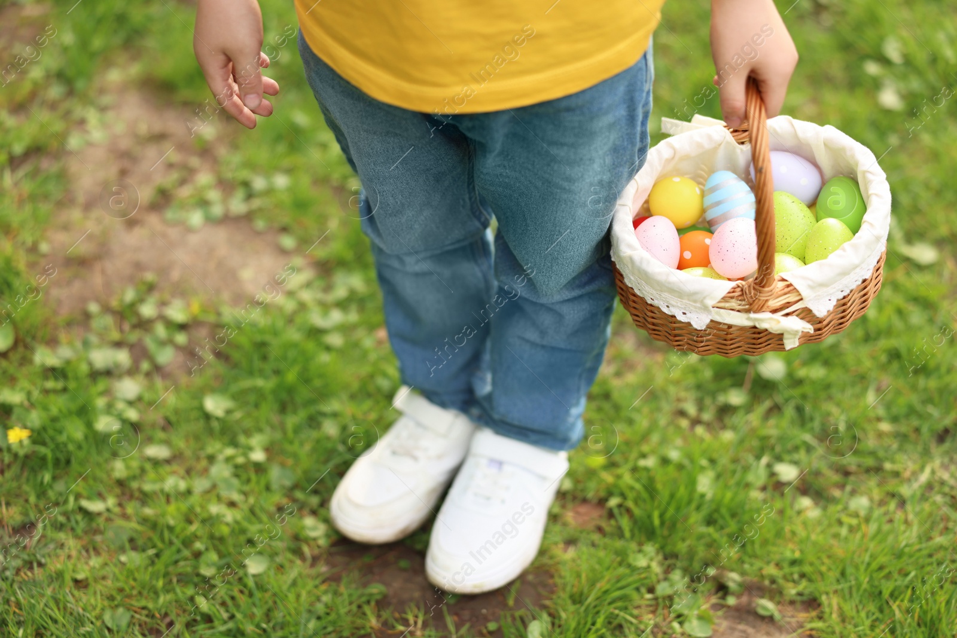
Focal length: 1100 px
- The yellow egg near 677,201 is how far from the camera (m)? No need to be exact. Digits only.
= 0.98
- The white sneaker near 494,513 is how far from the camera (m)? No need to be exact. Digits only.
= 1.07
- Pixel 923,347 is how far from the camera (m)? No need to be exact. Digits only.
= 1.24
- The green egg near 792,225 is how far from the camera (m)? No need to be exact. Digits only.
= 0.96
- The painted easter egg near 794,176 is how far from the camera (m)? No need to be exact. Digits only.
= 0.97
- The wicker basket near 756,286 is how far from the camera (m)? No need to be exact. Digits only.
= 0.84
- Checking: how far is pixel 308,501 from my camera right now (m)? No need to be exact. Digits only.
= 1.16
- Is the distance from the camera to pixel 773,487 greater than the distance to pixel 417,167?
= yes
